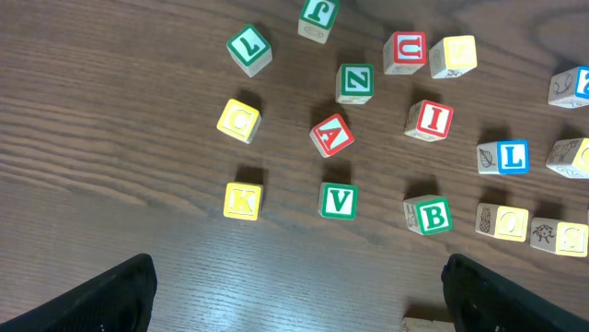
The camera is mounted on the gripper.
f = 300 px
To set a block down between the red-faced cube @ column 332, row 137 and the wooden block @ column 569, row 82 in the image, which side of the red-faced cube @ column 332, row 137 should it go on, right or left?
right
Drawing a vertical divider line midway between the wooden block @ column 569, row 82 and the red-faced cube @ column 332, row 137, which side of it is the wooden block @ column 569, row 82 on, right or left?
right
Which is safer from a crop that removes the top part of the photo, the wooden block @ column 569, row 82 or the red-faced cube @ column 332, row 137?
the red-faced cube
